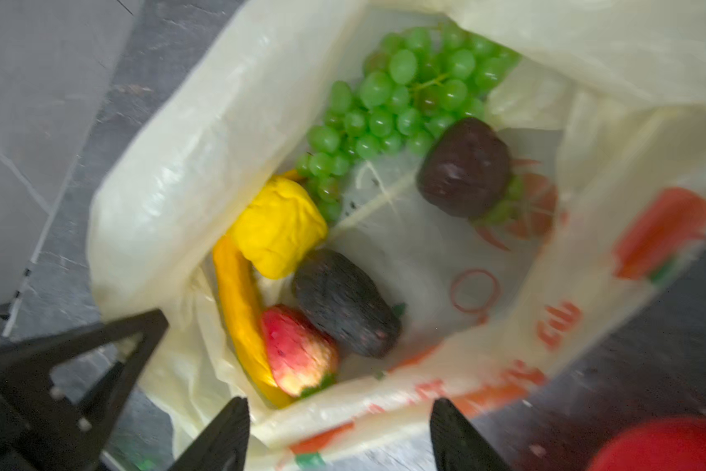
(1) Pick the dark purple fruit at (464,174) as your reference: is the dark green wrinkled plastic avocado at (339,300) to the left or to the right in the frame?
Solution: left
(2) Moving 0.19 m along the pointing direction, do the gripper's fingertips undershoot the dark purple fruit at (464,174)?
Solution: no
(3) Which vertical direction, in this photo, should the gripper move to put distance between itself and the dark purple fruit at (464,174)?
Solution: down
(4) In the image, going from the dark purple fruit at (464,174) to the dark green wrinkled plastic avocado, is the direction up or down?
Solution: down
